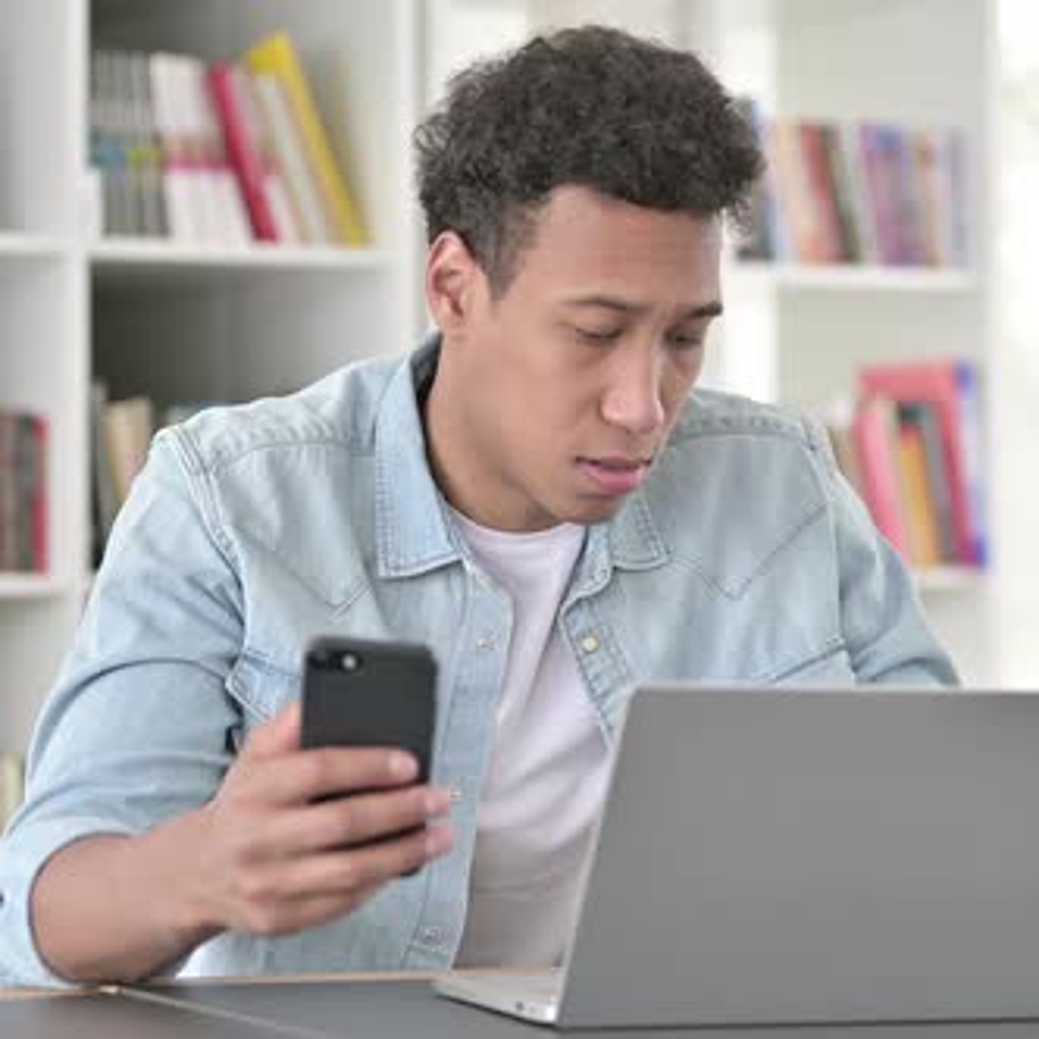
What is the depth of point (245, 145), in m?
3.527
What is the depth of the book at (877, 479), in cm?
393.0
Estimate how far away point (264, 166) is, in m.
3.537
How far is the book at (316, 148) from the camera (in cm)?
357.2
